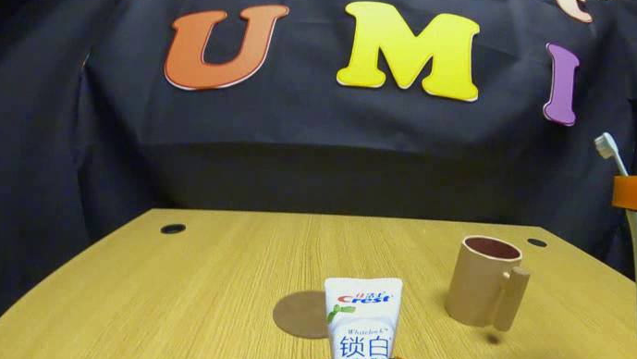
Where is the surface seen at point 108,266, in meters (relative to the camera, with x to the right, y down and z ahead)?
(-0.334, 0.123, 0.359)

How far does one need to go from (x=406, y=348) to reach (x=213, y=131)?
58.8cm

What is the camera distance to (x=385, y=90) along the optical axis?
2.054ft

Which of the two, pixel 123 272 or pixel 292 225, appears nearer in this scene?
pixel 123 272

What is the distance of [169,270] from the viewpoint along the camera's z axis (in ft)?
1.192

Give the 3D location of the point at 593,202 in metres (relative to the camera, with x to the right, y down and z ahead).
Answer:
(0.867, 0.017, 0.650)

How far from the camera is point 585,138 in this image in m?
0.611

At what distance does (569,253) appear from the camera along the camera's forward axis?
0.486 metres

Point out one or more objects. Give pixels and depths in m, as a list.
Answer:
- wooden desktop (144, 340): 0.215 m
- round brown coaster (298, 315): 0.277 m
- tan cup (482, 281): 0.242 m

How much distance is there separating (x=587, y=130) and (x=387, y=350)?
3.109ft

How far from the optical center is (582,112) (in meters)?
0.597

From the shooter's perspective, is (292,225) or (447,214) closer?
(292,225)

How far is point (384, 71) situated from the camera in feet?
2.035

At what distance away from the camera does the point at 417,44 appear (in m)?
0.609

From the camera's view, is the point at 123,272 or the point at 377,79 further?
the point at 377,79

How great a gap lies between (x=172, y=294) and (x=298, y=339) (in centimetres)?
17.3

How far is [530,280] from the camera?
1.142 feet

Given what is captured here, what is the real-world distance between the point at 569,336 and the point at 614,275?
37.6 centimetres
